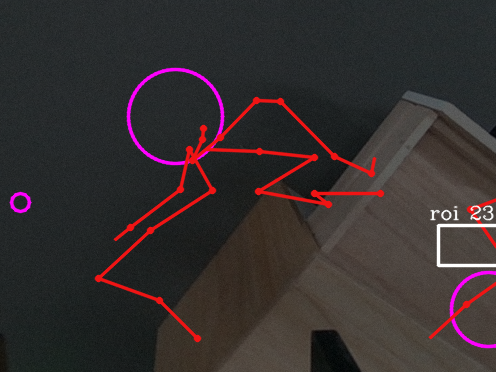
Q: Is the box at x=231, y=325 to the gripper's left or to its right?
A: Right
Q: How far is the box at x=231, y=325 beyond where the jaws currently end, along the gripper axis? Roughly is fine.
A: 32 cm
